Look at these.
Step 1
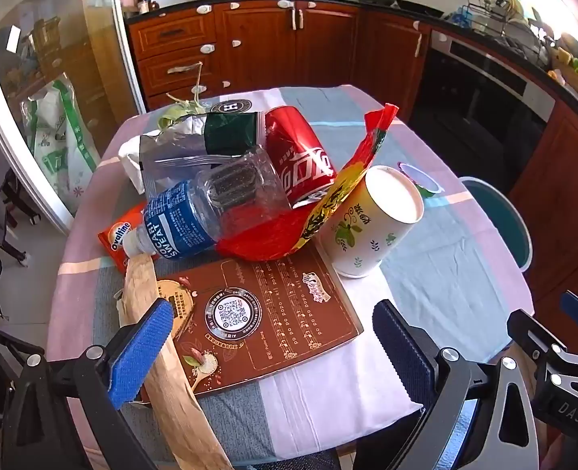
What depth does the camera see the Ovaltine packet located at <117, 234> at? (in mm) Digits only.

211

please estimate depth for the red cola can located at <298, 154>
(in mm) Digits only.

212

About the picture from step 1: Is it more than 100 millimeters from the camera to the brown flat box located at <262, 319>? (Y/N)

Y

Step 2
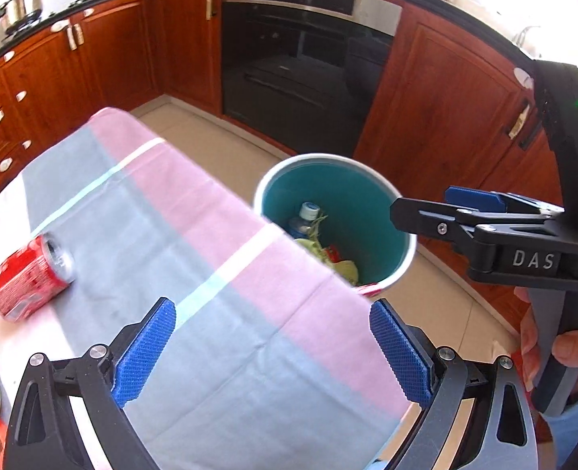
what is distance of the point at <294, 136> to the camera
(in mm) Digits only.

839

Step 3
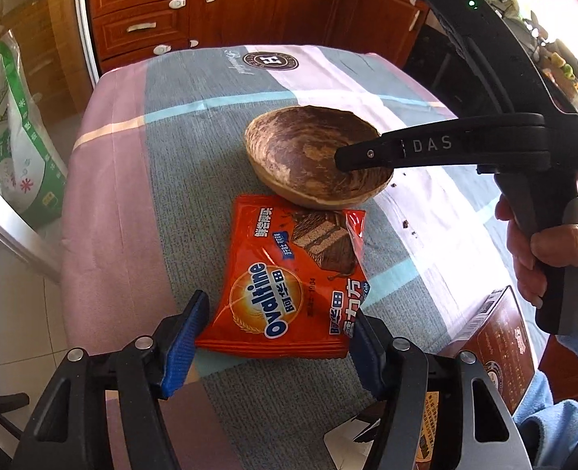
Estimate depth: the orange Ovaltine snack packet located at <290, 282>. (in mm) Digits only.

103

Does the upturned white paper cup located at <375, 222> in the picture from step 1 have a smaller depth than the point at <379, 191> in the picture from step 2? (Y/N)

Y

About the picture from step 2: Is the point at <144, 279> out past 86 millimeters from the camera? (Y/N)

Y

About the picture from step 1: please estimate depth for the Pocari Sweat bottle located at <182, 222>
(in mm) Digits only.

175

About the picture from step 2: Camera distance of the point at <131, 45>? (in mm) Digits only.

730

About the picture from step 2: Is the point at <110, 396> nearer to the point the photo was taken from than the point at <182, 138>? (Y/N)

Y

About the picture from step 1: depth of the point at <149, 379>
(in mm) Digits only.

127

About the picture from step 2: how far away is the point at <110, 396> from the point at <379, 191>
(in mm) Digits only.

411

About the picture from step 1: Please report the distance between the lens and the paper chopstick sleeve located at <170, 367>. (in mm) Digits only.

135

